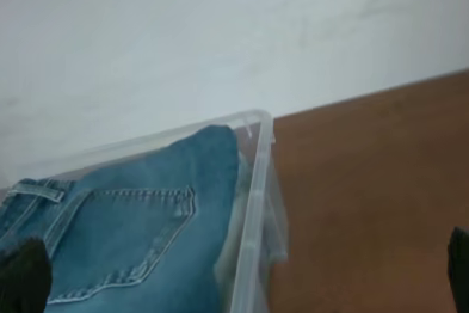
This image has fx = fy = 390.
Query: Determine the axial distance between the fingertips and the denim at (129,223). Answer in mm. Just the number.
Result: 215
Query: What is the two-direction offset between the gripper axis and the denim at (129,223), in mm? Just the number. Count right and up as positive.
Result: -99, -173
